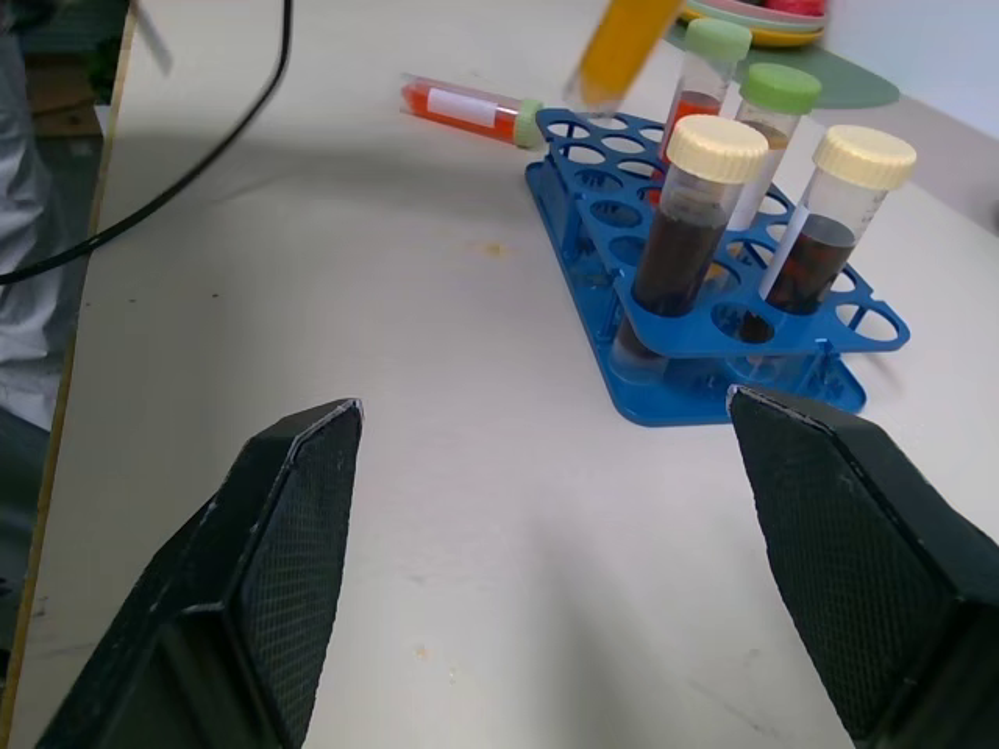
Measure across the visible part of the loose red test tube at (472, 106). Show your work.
Physical size ~ 2.8 cm
Opposite edges: (468, 130), (476, 91)
Size in the image = sqrt((476 - 468)**2 + (130 - 91)**2) = 40 px
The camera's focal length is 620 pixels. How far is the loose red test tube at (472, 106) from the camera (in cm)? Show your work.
Depth = focal length * physical size / size in the image = 620 * 2.8 / 40 = 43.4 cm
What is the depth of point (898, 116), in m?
0.628
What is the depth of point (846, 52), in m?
0.724
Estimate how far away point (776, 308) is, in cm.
27.4
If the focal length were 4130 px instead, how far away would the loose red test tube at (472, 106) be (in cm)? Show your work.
Depth = focal length * physical size / size in the image = 4130 * 2.8 / 40 = 289.1 cm
